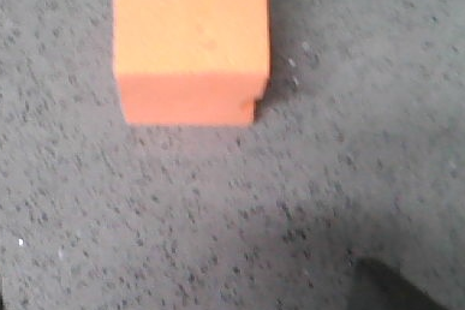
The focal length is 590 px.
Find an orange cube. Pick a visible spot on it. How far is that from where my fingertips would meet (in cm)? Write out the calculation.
Where the fingertips would meet: at (187, 308), depth ≈ 11.7 cm
Orange cube: at (191, 46), depth ≈ 21.4 cm
Ahead = object depth - fingertip depth = 21.4 - 11.7 = 9.7 cm
Right of the fingertips ≈ 0.2 cm
Down from the fingertips ≈ -6.9 cm
Distance = sqrt(ahead^2 + right^2 + down^2) = sqrt(9.7^2 + 0.2^2 + (-6.9)^2) = 11.9 cm
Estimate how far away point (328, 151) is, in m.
0.262
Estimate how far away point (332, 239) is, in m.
0.251
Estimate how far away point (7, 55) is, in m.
0.278
